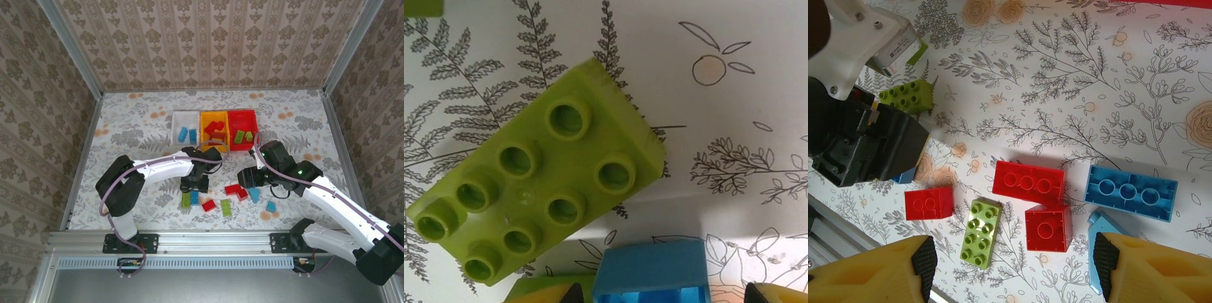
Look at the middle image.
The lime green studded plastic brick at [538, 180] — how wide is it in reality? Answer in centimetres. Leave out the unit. 3.1
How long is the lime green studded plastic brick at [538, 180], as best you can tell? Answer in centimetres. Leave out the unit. 6.5
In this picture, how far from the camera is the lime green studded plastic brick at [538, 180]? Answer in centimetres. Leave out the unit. 8.4
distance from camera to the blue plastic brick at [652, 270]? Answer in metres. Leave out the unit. 0.098
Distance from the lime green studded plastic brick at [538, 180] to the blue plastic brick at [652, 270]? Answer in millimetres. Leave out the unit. 40
